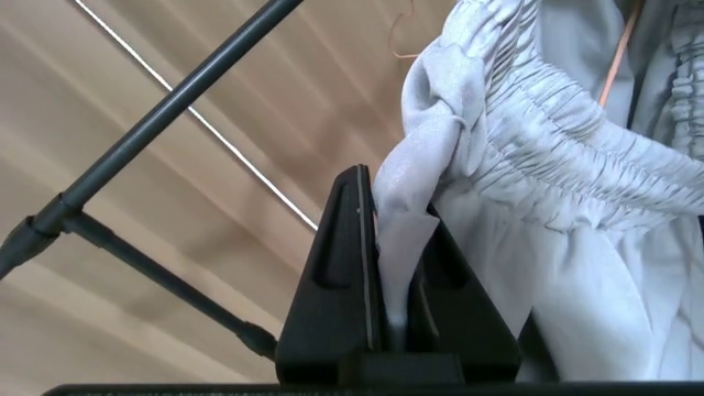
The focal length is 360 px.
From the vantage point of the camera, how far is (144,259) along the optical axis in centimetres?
40.8

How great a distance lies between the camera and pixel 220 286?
2.416 feet

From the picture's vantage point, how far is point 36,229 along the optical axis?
35.5cm

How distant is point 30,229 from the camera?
1.162ft
